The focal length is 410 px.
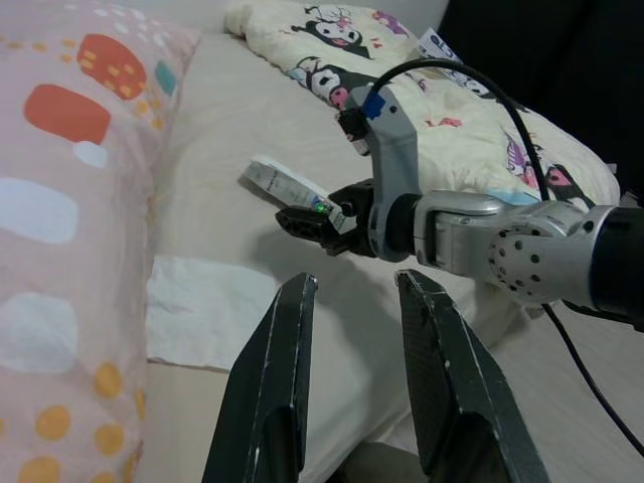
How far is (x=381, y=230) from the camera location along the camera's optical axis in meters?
0.328

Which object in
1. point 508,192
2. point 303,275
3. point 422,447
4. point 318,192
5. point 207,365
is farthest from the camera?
point 508,192

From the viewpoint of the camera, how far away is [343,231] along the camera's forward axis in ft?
1.170

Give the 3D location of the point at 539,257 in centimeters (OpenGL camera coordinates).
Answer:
(13.1, -1.1, -25.0)

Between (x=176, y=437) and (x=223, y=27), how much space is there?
0.968 metres

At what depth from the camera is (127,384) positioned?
8.32 inches

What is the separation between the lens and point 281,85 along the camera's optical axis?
80.5cm

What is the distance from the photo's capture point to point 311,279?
10.4 cm

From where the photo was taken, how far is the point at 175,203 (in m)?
0.410

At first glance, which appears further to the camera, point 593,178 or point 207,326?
point 593,178

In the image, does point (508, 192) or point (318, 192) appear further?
point (508, 192)

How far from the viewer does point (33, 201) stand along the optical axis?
0.225m

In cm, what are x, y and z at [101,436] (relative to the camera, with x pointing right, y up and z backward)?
(-10.5, -9.1, -18.8)

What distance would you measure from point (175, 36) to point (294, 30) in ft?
1.816

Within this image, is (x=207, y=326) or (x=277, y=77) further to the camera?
(x=277, y=77)

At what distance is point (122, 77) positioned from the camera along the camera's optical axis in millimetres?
347

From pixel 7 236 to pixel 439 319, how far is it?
0.224 metres

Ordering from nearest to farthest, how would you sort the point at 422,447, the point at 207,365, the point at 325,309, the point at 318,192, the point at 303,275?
1. the point at 422,447
2. the point at 303,275
3. the point at 207,365
4. the point at 325,309
5. the point at 318,192

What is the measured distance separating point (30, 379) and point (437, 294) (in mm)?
186

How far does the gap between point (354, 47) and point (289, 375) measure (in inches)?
42.44

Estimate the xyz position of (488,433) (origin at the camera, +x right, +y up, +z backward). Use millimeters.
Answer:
(25, -30, -64)

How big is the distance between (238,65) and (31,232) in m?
0.710

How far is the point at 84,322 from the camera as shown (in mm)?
208
